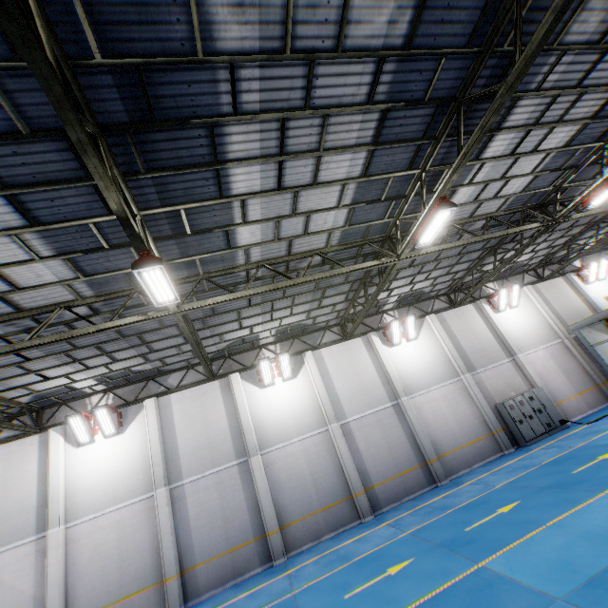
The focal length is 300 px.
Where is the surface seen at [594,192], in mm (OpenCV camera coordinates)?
(10703, -4117, 11211)

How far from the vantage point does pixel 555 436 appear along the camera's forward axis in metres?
14.9

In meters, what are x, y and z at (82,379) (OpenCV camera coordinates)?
(-9.42, 3.21, 12.91)

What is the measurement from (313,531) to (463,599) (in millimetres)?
8577

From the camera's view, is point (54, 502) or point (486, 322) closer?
point (54, 502)

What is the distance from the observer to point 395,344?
17.3 meters

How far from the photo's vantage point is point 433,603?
6.00 metres

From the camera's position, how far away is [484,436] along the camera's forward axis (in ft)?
51.3

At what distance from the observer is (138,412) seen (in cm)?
1427

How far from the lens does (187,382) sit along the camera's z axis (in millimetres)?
15234

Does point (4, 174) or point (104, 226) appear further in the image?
point (104, 226)

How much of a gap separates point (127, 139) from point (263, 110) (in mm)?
2536

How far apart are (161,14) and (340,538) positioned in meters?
16.1

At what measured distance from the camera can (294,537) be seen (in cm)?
1273

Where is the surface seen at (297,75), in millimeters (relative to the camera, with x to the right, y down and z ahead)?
(-112, -4142, 5512)

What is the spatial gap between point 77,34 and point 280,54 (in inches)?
114

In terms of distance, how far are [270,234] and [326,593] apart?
9977 mm

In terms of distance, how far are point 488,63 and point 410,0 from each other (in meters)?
2.67

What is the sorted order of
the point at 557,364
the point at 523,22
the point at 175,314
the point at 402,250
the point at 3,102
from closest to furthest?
1. the point at 3,102
2. the point at 523,22
3. the point at 175,314
4. the point at 402,250
5. the point at 557,364

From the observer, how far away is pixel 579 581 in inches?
201

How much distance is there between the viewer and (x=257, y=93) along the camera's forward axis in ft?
18.2

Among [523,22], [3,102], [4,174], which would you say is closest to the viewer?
[3,102]

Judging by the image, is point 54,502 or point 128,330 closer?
point 128,330
